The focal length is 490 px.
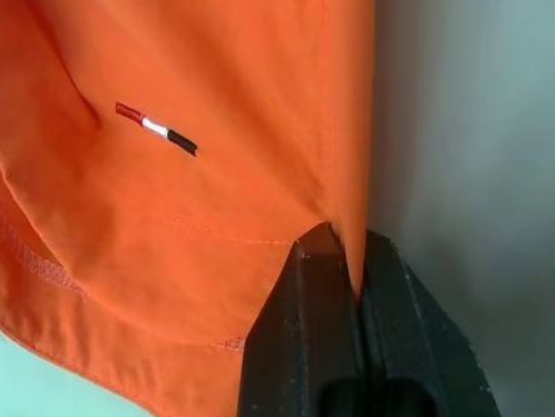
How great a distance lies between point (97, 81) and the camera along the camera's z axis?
14.6cm

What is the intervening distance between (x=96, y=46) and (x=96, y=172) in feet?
0.120

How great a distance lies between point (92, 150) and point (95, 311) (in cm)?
5.0

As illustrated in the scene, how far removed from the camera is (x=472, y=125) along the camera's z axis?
85 mm

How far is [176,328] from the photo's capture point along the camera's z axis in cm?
12.7

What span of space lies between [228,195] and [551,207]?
0.066 metres

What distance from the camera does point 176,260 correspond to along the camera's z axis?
0.426 ft

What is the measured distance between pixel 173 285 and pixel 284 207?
0.148 feet

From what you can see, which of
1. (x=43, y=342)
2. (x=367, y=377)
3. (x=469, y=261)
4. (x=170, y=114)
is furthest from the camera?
(x=43, y=342)

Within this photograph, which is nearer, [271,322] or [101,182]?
[271,322]

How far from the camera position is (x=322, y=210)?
9.3 centimetres

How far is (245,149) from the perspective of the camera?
10.4 centimetres

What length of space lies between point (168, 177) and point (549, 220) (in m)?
0.089

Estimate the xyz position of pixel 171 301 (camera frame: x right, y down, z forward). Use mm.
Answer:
(-28, 24, 129)

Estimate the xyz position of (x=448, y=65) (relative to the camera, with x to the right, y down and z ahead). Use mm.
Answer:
(30, -25, 86)

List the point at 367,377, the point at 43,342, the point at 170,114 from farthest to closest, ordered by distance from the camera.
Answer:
the point at 43,342
the point at 170,114
the point at 367,377

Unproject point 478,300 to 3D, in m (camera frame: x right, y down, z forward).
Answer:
(0.036, 0.016, 0.087)

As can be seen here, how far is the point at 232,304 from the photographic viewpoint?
117 mm

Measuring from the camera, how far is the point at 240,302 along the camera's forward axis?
0.115m

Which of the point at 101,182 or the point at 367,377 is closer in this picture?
the point at 367,377

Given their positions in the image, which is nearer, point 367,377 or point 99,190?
point 367,377

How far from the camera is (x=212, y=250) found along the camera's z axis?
0.400ft
